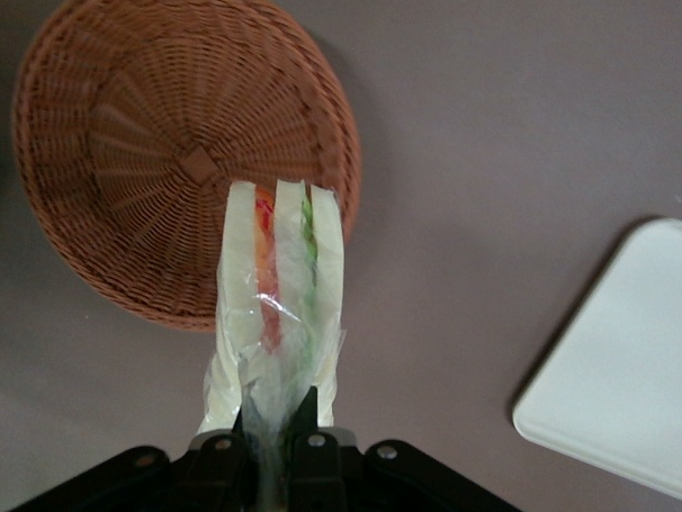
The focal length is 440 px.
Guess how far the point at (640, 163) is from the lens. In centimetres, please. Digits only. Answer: 37.6
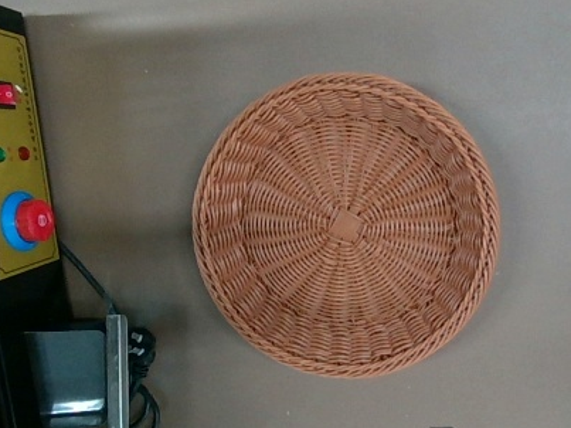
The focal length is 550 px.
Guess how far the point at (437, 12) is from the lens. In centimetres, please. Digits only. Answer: 52.7
